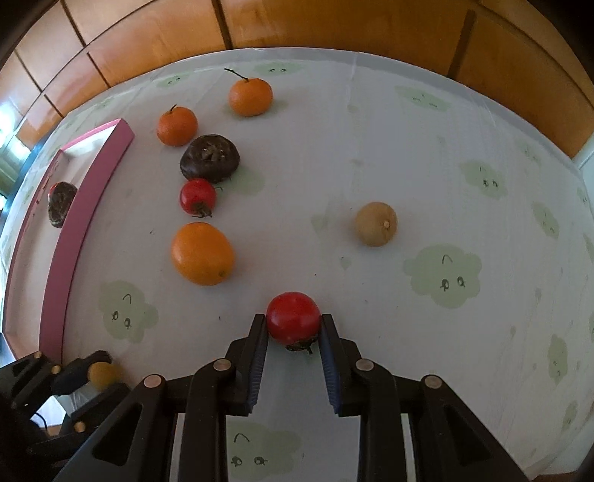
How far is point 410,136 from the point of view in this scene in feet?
0.586

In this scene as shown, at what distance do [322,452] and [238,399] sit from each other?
0.085 meters

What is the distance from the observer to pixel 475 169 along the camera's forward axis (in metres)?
0.164

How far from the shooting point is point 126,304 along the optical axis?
0.433 ft

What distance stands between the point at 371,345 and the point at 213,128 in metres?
0.221

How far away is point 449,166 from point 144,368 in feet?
0.944

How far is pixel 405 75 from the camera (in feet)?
0.742

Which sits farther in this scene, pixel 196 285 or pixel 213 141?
pixel 213 141

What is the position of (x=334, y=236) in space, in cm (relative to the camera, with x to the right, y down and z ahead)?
(2.3, -0.3, 14.5)

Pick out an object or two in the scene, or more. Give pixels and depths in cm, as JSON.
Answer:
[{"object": "worktop", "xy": [410, 154], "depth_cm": 17.0}, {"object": "red tomato", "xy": [293, 316], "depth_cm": 10.3}]

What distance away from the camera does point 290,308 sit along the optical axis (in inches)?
4.12

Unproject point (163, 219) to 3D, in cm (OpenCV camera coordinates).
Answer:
(-10.3, -1.8, 15.7)

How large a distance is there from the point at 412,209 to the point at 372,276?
0.060 metres

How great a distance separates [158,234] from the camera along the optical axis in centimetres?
15.2

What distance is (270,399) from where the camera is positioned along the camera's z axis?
107 mm

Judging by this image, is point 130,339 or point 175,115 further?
point 175,115

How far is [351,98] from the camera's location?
0.660ft

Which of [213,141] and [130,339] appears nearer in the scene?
[130,339]
